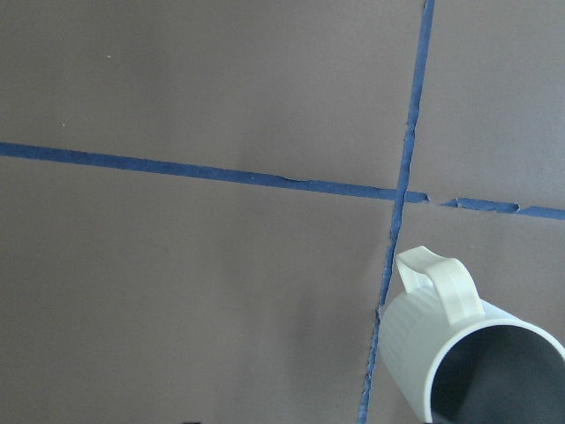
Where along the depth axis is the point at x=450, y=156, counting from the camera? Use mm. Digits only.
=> 375
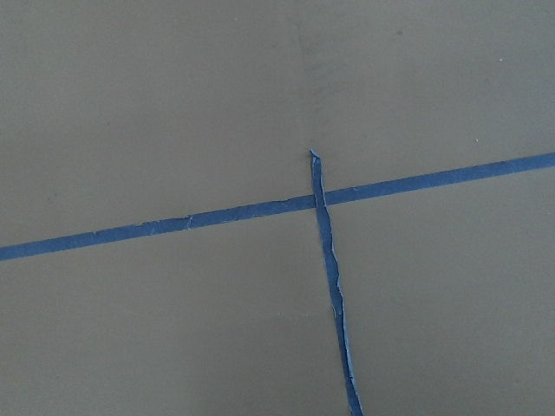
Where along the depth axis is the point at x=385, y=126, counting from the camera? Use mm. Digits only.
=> 296
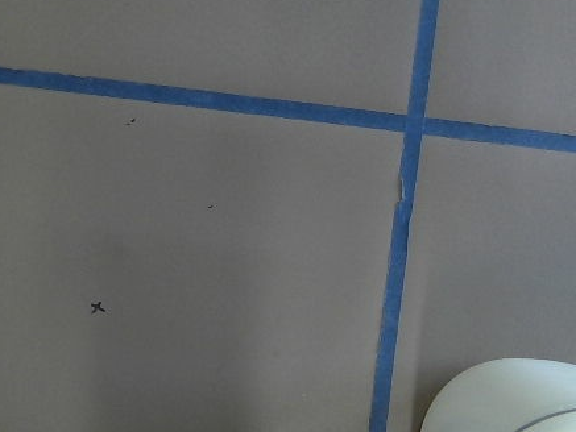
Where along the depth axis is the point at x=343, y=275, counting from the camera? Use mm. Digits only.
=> 346
